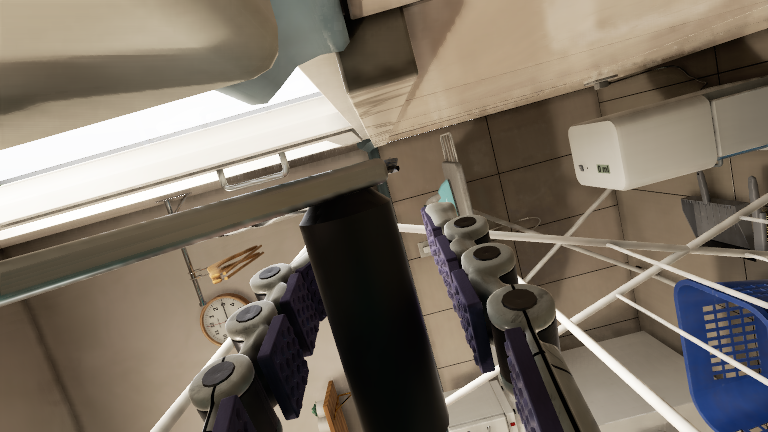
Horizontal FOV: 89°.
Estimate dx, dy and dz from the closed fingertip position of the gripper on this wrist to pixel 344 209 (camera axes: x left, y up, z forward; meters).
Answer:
(0.006, 0.020, -0.066)

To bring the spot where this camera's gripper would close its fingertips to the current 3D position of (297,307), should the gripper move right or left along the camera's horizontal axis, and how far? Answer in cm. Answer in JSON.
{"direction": "left", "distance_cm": 2.5}

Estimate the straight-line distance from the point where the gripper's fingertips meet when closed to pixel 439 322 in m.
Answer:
2.157

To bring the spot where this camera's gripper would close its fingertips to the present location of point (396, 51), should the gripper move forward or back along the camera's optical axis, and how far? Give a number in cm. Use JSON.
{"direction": "forward", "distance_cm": 3.1}

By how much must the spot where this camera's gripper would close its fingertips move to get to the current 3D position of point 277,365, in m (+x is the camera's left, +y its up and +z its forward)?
(0.024, -0.019, -0.049)

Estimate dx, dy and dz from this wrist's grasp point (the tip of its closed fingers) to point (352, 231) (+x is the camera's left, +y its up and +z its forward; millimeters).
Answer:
(4, 16, -66)

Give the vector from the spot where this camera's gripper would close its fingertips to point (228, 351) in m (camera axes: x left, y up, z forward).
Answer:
(0.091, -0.063, 0.089)

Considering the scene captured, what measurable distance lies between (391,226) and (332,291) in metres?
0.019

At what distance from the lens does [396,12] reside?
0.580 ft

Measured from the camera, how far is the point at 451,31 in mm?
240

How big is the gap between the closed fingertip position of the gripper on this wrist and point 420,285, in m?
2.065

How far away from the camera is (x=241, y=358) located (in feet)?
0.318

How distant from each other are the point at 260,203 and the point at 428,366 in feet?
0.176

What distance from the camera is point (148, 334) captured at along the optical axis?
2.199 meters

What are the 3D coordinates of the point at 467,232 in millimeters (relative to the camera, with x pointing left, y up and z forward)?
(-27, -5, 128)

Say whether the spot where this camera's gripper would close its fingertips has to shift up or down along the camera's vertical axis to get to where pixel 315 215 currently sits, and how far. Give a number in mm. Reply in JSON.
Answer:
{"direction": "up", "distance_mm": 19}

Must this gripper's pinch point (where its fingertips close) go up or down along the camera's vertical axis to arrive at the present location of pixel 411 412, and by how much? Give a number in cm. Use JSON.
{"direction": "down", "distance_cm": 2.5}

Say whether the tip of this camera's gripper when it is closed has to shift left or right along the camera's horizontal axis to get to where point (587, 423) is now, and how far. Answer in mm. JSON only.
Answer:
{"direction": "right", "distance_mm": 37}

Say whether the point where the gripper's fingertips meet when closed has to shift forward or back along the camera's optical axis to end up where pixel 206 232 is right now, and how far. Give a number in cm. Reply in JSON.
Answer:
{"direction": "back", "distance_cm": 8.1}
